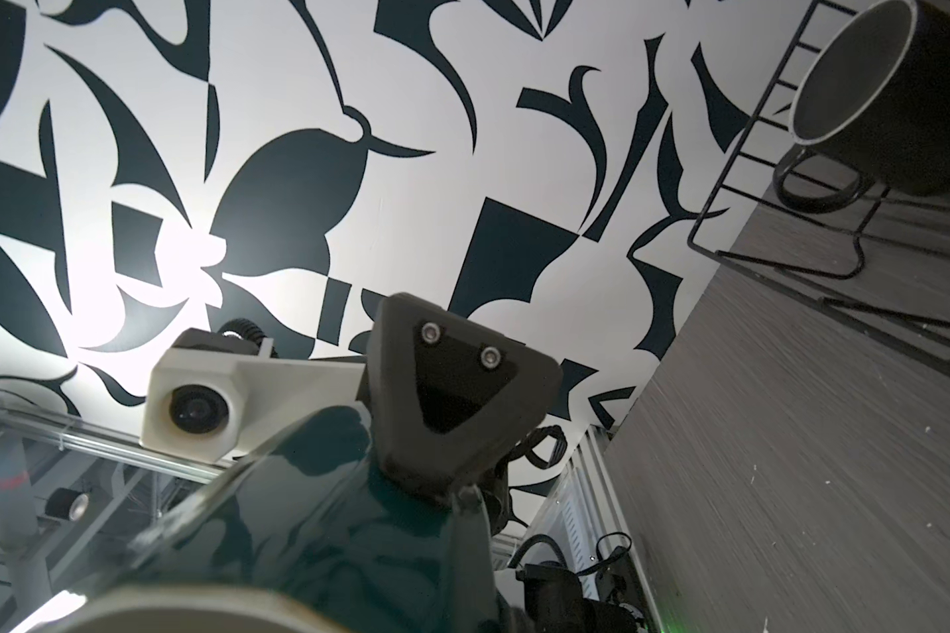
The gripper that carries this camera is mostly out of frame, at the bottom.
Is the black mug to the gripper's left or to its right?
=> Right.
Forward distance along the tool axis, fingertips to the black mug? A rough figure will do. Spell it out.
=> Twenty-two centimetres.
